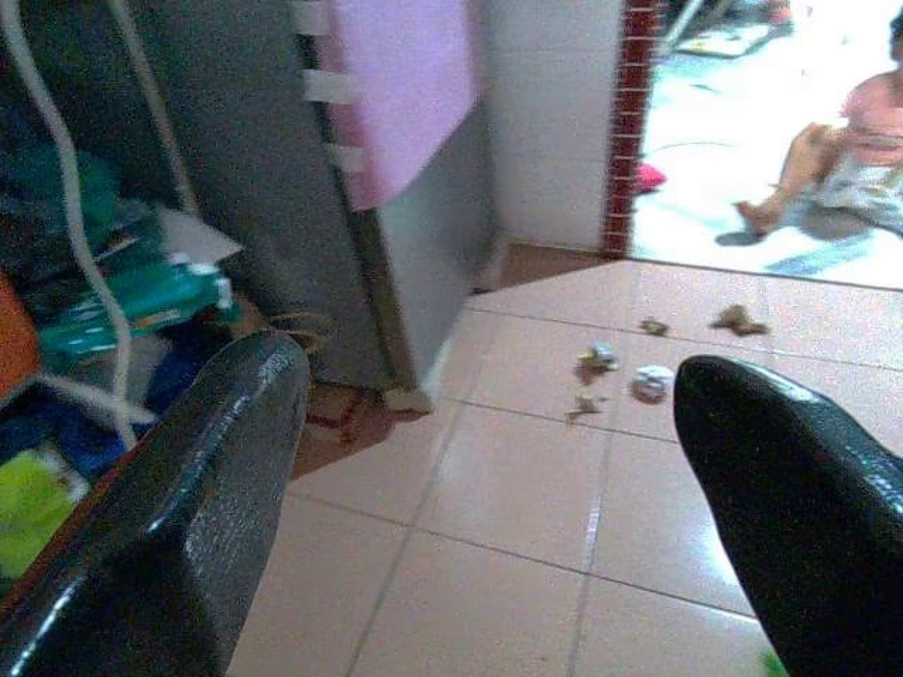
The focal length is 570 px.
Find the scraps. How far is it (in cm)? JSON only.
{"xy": [651, 381], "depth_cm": 106.4}
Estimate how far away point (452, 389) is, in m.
1.119
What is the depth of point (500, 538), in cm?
89.6
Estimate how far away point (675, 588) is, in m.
0.824
